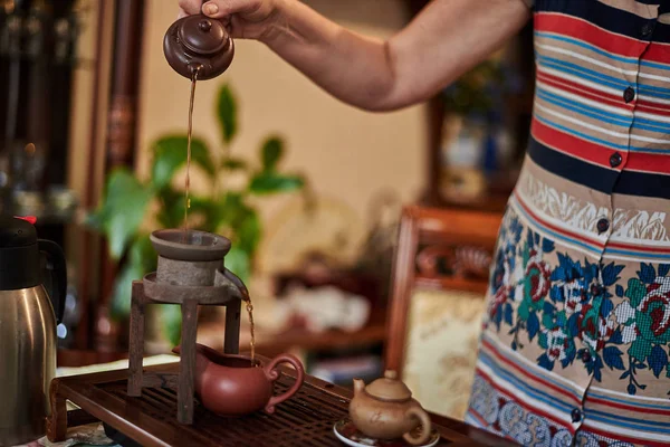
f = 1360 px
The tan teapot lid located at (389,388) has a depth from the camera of 1280mm.
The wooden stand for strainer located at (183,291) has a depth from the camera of 1304mm.
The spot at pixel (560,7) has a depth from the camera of 1585mm.
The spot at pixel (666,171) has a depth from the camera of 1516mm.
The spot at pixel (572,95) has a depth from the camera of 1580mm.
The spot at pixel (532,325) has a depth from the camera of 1599mm.
